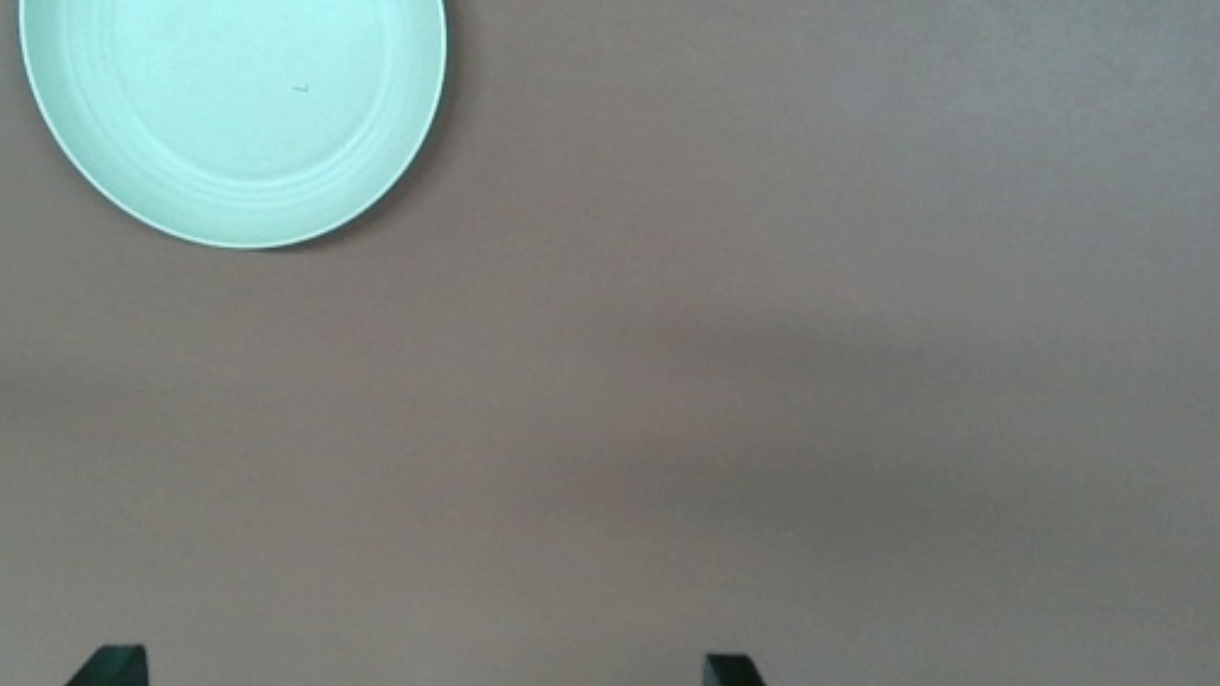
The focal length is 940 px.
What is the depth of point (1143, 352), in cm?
57.4
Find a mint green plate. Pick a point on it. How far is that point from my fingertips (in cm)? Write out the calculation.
Where the fingertips would meet: at (434, 670), depth ≈ 16.4 cm
Mint green plate: at (234, 20), depth ≈ 51.6 cm
Ahead = object depth − fingertip depth = 51.6 − 16.4 = 35.2 cm
Right of the fingertips ≈ -13.4 cm
Down from the fingertips ≈ -23.0 cm
Straight-line distance = √(ahead² + right² + down²) = √(35.2² + (-13.4)² + (-23.0)²) = 44.1 cm
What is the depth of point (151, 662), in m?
0.621
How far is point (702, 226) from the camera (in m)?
0.552
